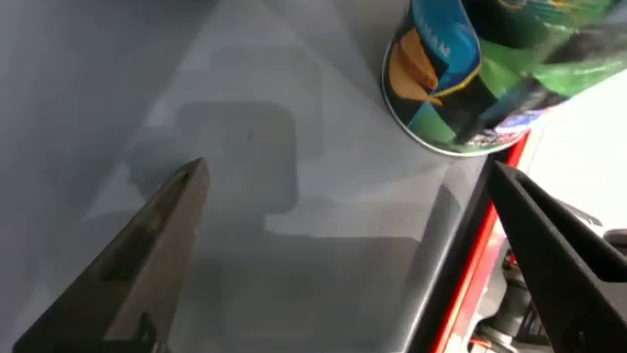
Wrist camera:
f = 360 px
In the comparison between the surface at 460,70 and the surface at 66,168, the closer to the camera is the surface at 460,70.
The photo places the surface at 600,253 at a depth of 8 cm.
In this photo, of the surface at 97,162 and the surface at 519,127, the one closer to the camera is the surface at 519,127.
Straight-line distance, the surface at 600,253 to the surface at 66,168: 18 cm.
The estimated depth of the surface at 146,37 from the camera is 15 cm.
